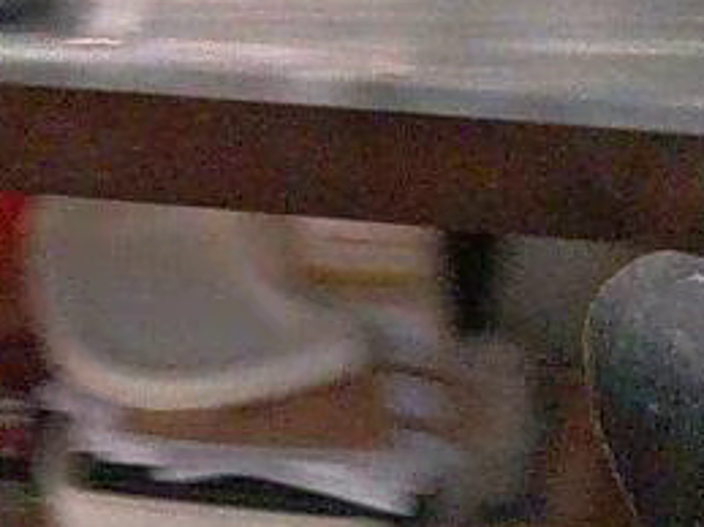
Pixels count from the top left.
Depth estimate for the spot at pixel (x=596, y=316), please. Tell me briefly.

About 10.7 cm from the camera.

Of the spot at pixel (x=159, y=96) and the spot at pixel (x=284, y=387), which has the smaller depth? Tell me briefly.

Should be the spot at pixel (x=159, y=96).

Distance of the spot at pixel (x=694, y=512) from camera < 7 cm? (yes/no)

No

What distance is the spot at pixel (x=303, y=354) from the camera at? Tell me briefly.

I'd say 101.4 cm.

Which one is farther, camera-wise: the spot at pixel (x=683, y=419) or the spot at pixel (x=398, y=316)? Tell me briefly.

Looks like the spot at pixel (x=398, y=316).

